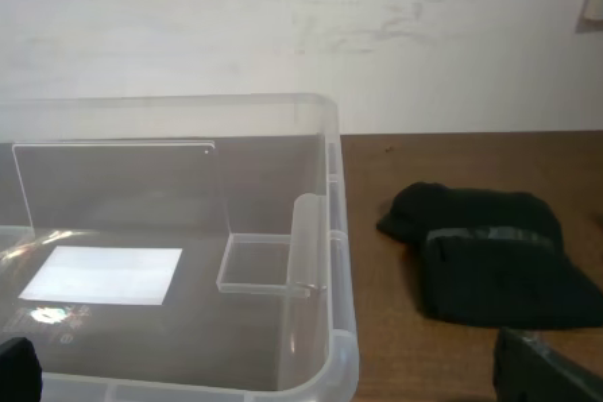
Question: Forward gap along the approach axis between gripper tips and the container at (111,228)?
Answer: 309 millimetres

Question: Forward gap along the approach axis between gripper tips and the black garment at (501,278)?
Answer: 192 millimetres

Question: How far left or right should I steer the arm to line up with the black garment at (501,278)?
Answer: Right: 182 millimetres

Question: Does reaching the container mean moving the hand left or right?
Answer: Left

